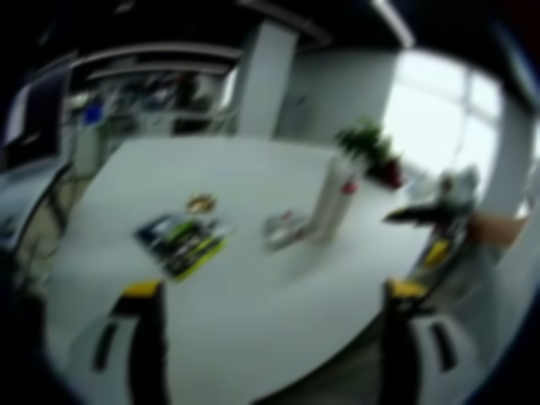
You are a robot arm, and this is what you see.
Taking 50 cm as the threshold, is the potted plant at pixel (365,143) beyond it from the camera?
yep
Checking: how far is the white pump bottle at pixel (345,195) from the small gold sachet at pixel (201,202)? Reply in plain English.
The vector from the white pump bottle at pixel (345,195) to the small gold sachet at pixel (201,202) has a length of 32.7 cm.
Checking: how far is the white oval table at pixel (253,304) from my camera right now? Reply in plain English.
The estimated depth of the white oval table at pixel (253,304) from the camera is 22.4 cm.
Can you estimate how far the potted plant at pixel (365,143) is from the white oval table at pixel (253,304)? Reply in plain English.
Measured in 3D, the distance from the white oval table at pixel (253,304) to the potted plant at pixel (365,143) is 103.0 cm.
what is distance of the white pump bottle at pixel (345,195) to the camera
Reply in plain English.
The white pump bottle at pixel (345,195) lies at roughly 34.7 cm from the camera.
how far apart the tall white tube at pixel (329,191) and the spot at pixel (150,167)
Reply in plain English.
The tall white tube at pixel (329,191) and the spot at pixel (150,167) are 57.9 cm apart.
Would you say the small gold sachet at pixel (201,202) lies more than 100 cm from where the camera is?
nope
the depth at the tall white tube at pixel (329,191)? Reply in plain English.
The tall white tube at pixel (329,191) appears at a camera distance of 31.5 cm.
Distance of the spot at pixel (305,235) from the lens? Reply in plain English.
The spot at pixel (305,235) has a depth from the camera of 37.8 cm.
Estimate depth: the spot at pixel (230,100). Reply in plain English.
The spot at pixel (230,100) sits 282.6 cm from the camera.
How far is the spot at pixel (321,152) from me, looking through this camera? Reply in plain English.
The range from the camera to the spot at pixel (321,152) is 132.3 cm.
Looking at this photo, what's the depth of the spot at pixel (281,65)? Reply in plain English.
The camera is separated from the spot at pixel (281,65) by 240.7 cm.
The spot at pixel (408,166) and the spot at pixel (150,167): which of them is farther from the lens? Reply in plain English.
In terms of distance to the camera, between the spot at pixel (408,166) and the spot at pixel (150,167) the larger belongs to the spot at pixel (408,166).
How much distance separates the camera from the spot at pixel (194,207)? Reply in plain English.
The distance from the camera to the spot at pixel (194,207) comes out to 38.8 cm.
